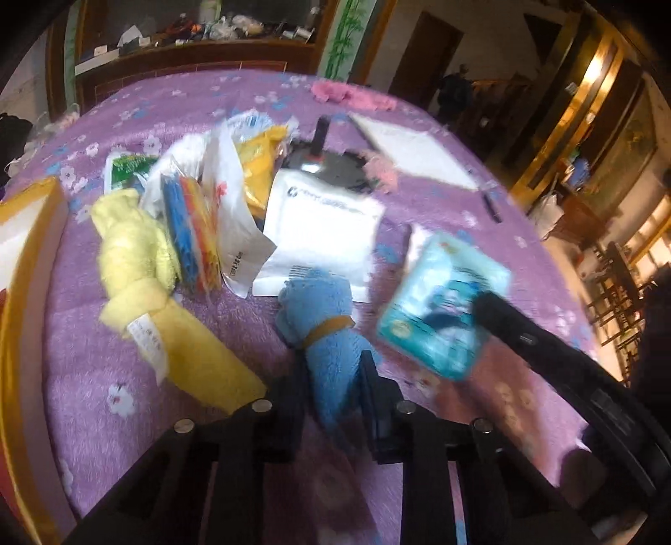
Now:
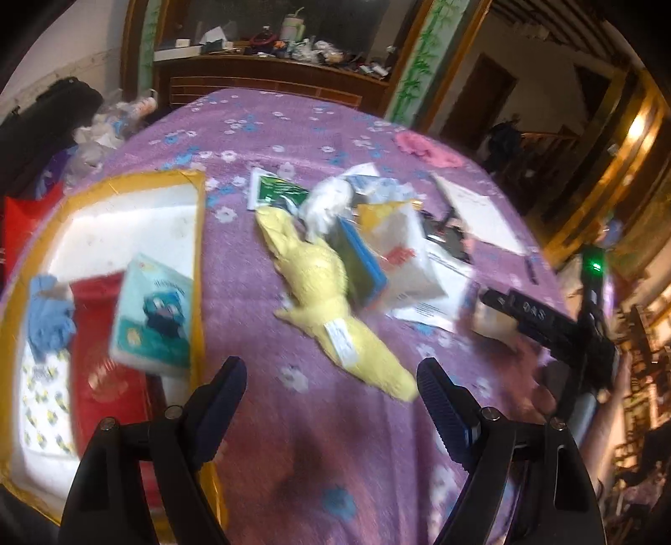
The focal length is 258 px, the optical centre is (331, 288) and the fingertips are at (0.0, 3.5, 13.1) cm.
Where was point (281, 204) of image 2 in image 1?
[136, 184]
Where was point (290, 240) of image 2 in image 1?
[109, 222]
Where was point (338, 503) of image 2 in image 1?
out of view
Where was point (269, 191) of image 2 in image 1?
[121, 173]
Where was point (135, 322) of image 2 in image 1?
out of view
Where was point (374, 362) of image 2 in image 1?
[195, 365]
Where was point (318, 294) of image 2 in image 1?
[114, 284]
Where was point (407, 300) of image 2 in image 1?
[244, 267]
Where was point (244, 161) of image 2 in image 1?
[109, 149]
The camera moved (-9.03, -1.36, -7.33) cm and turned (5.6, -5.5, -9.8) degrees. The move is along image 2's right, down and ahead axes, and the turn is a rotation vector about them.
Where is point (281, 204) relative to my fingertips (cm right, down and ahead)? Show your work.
Match in image 1: (136, 184)
Lens distortion: too large to triangulate
Depth ≈ 26.9 cm
Right of the camera ≈ -5.4 cm
Down from the camera ≈ -9.2 cm
Offset = (right, down, depth) - fingertips = (-5.4, -9.2, 26.9) - (0.0, 3.5, 13.1) = (-5.4, -12.7, 13.8) cm
Between the fingers? no
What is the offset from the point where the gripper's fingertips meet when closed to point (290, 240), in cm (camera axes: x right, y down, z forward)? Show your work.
Match in image 1: (109, 222)
Lens distortion: too large to triangulate
Depth ≈ 21.4 cm
Right of the camera = (x - centre x) * depth / focal length = (290 - 331) * 21.4 / 258 = -3.4 cm
Down from the camera = (y - centre y) * depth / focal length = (240 - 288) * 21.4 / 258 = -4.0 cm
Offset = (right, down, depth) - fingertips = (-3.4, -4.0, 21.4) - (0.0, 3.5, 13.1) = (-3.4, -7.5, 8.3) cm
Between the fingers? no
